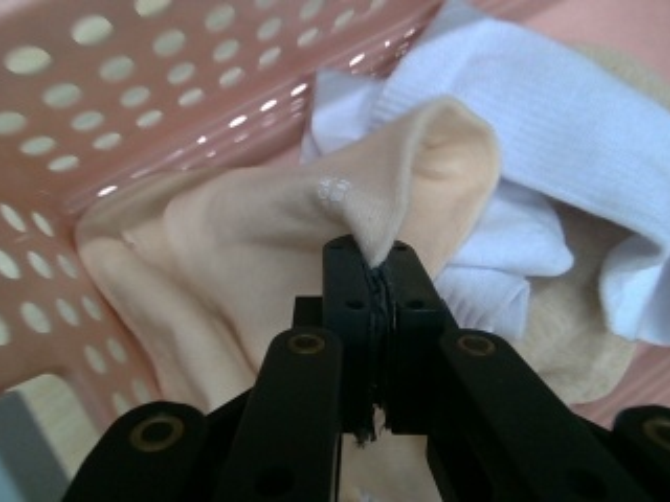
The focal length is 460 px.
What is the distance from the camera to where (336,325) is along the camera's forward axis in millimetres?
83

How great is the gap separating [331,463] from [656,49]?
23.4 cm

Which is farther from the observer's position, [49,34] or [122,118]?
[122,118]

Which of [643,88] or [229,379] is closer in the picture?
[229,379]

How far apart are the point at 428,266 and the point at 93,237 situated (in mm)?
111

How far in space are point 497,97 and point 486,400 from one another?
123 mm

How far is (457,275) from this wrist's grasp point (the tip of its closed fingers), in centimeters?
3.5

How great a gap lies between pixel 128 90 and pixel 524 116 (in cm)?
12.3

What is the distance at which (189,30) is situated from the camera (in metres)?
0.119

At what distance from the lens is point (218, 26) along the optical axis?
0.124m

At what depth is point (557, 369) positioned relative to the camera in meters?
0.161

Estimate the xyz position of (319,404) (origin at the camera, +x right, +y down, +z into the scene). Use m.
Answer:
(-0.002, 0.020, 0.060)

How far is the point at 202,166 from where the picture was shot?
0.167 m

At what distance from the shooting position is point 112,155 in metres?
0.150

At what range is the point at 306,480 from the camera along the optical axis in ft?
0.160

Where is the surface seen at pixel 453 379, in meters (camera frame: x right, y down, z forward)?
(0.018, 0.019, 0.069)

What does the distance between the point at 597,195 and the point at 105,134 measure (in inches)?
5.92

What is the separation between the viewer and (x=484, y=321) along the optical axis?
0.133 m

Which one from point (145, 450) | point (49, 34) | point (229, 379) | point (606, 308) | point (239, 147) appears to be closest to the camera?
point (145, 450)

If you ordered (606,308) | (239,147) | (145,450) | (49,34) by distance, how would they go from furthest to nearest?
(239,147), (606,308), (49,34), (145,450)

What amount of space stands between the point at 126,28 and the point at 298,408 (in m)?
0.098

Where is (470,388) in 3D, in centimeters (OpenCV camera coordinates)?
(1.9, 1.9, 6.4)

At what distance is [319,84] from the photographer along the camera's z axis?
0.164m

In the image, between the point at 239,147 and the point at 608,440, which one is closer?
the point at 608,440

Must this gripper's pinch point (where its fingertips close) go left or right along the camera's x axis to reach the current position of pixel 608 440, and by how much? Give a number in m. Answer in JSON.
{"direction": "right", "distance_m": 0.029}

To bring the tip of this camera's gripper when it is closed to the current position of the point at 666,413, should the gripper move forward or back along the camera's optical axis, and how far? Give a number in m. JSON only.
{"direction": "back", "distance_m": 0.053}

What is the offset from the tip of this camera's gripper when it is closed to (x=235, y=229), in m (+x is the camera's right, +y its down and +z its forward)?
(-0.039, -0.014, 0.029)
